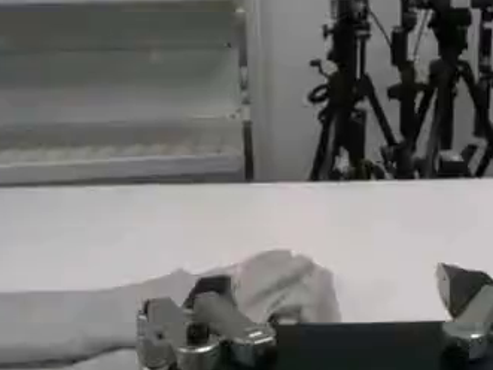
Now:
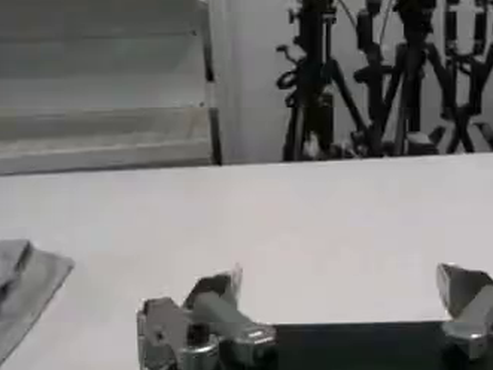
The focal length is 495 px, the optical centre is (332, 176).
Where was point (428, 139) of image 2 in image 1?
[459, 157]
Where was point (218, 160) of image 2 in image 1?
[249, 172]
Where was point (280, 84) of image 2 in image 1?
[312, 98]
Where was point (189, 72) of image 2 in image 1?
[223, 84]
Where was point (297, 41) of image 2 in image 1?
[330, 56]
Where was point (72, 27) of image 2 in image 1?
[111, 39]
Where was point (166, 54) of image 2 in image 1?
[200, 66]
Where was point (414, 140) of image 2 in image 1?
[445, 158]
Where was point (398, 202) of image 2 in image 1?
[433, 227]
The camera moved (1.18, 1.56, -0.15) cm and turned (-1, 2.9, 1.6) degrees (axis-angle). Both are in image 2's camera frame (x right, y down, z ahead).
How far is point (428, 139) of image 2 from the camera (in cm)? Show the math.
In image 1: (459, 157)
Lens distortion: small
With the camera's turn undone = (459, 157) rotated by (1, -2.9, -1.6) degrees = (432, 145)
Parallax in y = 145 - 139 = 6 px, too small to triangulate
Estimated depth ≈ 138.5 cm
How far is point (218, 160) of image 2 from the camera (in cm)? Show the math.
In image 1: (249, 172)
Lens distortion: small
With the camera's turn undone = (249, 172) rotated by (1, -2.9, -1.6) degrees = (223, 166)
Parallax in y = 166 - 160 = 6 px, too small to triangulate
Estimated depth ≈ 98.3 cm
